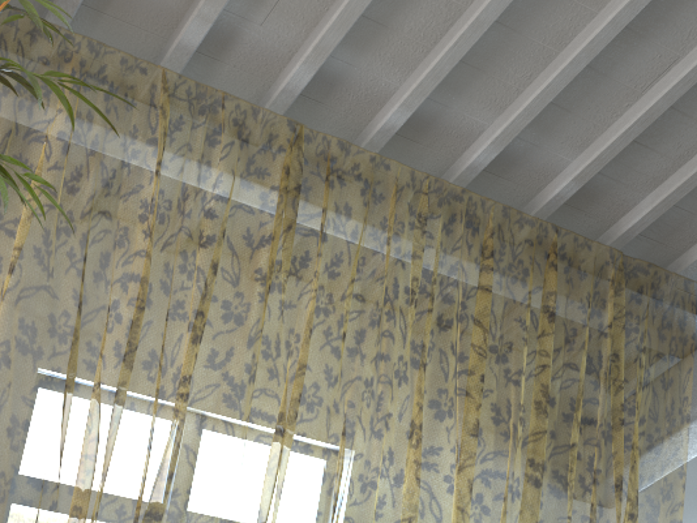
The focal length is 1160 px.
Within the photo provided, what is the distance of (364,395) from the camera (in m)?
8.64

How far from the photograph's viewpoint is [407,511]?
13398 millimetres

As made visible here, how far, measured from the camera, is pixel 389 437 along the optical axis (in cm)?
902

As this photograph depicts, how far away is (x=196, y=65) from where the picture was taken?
4.17 metres

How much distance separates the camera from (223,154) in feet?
31.8

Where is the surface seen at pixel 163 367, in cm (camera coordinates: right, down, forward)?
(-151, 86, 937)

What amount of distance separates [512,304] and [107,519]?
12.8 ft

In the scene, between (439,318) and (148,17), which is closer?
(148,17)

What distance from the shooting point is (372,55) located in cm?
422

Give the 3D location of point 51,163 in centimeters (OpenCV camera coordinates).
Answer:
(-251, -83, 969)

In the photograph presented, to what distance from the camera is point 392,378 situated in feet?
26.8

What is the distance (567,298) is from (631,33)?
5.00 meters

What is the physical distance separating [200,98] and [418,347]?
2827mm

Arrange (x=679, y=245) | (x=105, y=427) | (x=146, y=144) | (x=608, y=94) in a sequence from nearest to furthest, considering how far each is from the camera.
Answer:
(x=608, y=94) → (x=679, y=245) → (x=105, y=427) → (x=146, y=144)

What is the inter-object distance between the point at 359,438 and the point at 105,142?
10.7 ft

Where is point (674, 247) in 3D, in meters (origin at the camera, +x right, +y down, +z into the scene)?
(1.45, -0.06, 5.24)

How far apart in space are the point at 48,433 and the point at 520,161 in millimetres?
4957

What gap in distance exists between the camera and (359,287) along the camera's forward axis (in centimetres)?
974

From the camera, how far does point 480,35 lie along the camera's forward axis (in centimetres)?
412

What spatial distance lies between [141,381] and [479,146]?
18.1 ft

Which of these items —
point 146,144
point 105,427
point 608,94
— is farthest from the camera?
point 146,144

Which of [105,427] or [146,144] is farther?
[146,144]

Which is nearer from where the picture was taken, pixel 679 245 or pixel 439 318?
pixel 679 245
